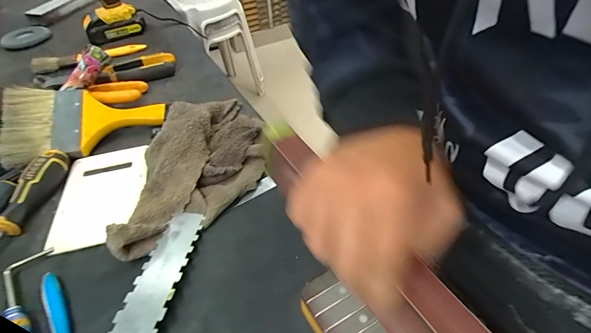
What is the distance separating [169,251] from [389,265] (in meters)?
0.203

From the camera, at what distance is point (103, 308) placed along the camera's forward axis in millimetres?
283

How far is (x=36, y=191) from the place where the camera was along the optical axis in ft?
1.185

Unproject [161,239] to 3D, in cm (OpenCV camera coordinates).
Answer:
(-12.5, 6.8, 31.6)

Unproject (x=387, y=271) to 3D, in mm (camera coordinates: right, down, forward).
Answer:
(51, 59, 191)

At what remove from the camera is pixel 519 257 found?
24.2cm

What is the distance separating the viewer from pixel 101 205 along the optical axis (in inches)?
14.87

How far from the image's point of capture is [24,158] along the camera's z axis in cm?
40.3

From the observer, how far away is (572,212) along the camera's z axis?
171mm

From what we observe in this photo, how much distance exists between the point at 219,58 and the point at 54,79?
4.867ft

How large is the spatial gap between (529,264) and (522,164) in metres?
0.109

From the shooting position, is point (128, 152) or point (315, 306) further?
point (128, 152)

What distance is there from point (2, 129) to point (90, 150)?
0.104m

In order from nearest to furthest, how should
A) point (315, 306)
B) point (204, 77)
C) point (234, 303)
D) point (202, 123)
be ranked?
point (315, 306) < point (234, 303) < point (202, 123) < point (204, 77)

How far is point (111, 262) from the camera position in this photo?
12.26 inches

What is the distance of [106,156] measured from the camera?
0.422m

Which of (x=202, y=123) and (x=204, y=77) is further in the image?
(x=204, y=77)

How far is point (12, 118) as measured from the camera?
1.372 feet

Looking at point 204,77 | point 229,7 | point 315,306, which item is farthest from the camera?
point 229,7

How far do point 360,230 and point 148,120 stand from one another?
0.360m

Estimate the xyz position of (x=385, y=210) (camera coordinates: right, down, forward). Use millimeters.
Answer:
(51, 25, 195)

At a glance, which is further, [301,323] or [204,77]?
[204,77]

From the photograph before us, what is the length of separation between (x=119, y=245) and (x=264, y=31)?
2126 millimetres
